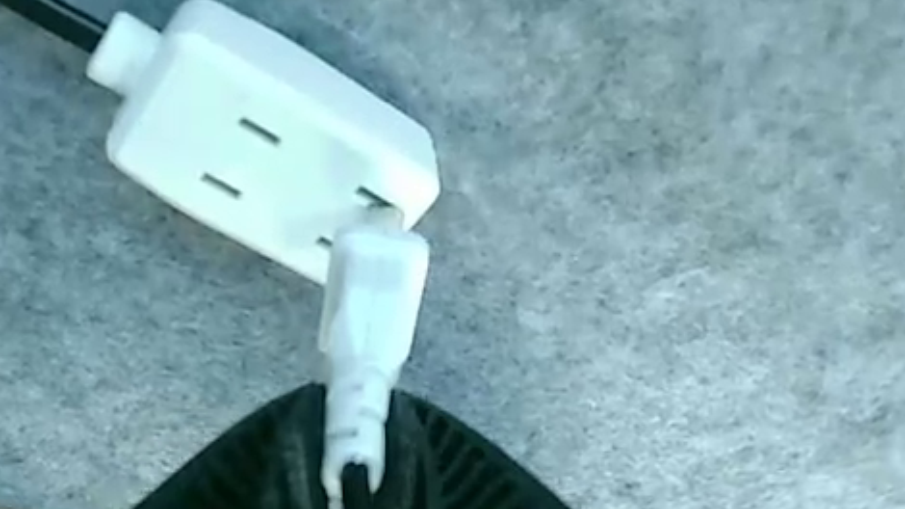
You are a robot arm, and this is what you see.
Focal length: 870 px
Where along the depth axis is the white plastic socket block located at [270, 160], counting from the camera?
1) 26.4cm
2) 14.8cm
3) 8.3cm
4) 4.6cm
2
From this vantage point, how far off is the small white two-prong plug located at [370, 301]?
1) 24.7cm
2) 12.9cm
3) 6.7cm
2
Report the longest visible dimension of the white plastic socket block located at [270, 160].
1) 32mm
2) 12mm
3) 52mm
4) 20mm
3
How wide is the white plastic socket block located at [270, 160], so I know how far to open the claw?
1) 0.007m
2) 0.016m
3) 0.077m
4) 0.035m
4
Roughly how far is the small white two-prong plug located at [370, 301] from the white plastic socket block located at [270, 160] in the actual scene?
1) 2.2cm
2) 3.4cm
2
